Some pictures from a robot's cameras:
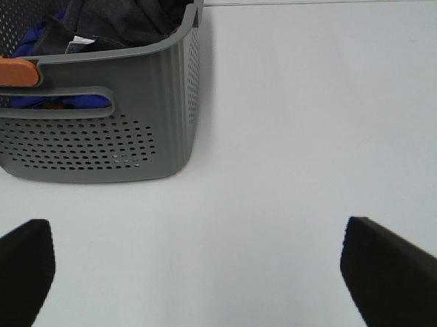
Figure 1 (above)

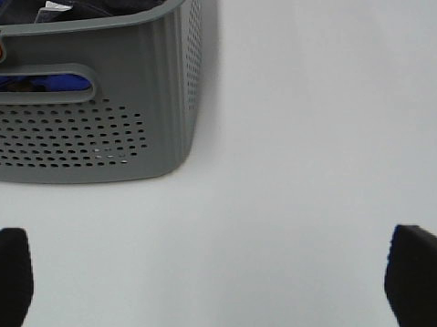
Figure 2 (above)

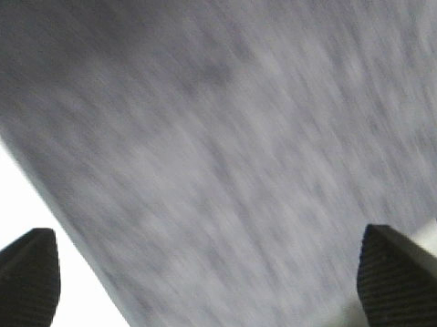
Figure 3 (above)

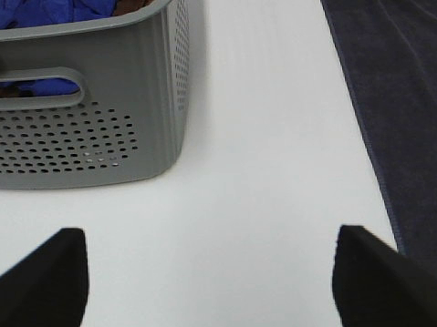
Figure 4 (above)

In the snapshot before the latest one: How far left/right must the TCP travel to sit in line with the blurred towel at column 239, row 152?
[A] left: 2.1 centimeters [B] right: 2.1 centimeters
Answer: [B] right: 2.1 centimeters
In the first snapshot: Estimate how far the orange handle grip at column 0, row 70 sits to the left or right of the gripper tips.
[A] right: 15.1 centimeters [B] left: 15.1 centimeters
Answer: [B] left: 15.1 centimeters
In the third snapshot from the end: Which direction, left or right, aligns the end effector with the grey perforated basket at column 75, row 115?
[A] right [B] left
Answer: [B] left
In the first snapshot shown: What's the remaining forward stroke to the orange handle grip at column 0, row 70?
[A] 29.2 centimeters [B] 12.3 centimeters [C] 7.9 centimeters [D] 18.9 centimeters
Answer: [D] 18.9 centimeters
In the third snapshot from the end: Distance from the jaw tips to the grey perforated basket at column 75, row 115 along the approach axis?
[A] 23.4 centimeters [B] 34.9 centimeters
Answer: [A] 23.4 centimeters
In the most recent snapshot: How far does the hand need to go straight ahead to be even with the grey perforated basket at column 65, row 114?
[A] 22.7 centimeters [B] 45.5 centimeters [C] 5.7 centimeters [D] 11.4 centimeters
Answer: [A] 22.7 centimeters
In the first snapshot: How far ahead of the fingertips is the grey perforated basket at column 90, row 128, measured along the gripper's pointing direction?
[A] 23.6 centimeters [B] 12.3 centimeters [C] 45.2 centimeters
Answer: [A] 23.6 centimeters
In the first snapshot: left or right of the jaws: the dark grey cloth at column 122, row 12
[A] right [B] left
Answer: [B] left
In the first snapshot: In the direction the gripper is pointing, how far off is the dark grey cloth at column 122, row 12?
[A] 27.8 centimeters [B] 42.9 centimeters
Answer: [B] 42.9 centimeters
